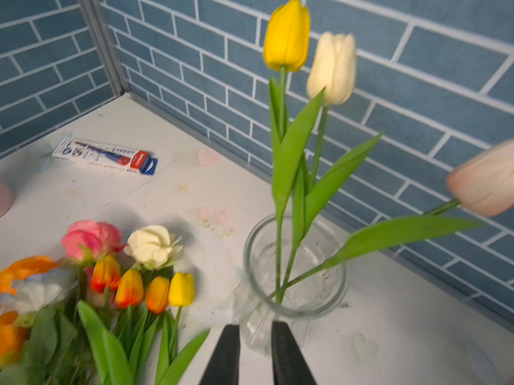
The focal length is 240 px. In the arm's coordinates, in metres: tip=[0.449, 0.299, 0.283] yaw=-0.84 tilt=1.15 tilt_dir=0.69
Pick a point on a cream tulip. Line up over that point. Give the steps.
Cream tulip: at (496, 178)
Spot straight below the gripper: (232, 383)
Offset right in the image ≈ 0.136 m
Offset up in the image ≈ 0.073 m
Image right, in the arm's axes = (cos(yaw), sin(yaw)) = (cos(-0.84), sin(-0.84)) = (0.667, -0.745)
Image up, in the arm's axes = (-sin(yaw), cos(yaw)) = (0.745, 0.667)
Move = offset right · image right + offset up · image up = 0.136 · (0.667, -0.745) + 0.073 · (0.745, 0.667) = (0.145, -0.053) m
Goal = tip + move = (0.449, 0.299) + (0.145, -0.053) = (0.594, 0.246) m
Length of the move = √(0.145² + (-0.053)²) = 0.154 m
Lined up already (within 0.02 m)? 0.154 ≥ 0.02, so no
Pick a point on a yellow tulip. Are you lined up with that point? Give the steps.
Yellow tulip: at (287, 37)
Spot straight below the gripper: (232, 383)
Offset right in the image ≈ 0.021 m
Offset up in the image ≈ 0.160 m
Image right, in the arm's axes = (cos(yaw), sin(yaw)) = (cos(-0.84), sin(-0.84)) = (0.667, -0.745)
Image up, in the arm's axes = (-sin(yaw), cos(yaw)) = (0.745, 0.667)
Move = offset right · image right + offset up · image up = 0.021 · (0.667, -0.745) + 0.160 · (0.745, 0.667) = (0.133, 0.091) m
Goal = tip + move = (0.449, 0.299) + (0.133, 0.091) = (0.582, 0.390) m
Length of the move = √(0.133² + 0.091²) = 0.161 m
Lined up (within 0.02 m)? 0.161 ≥ 0.02, so no
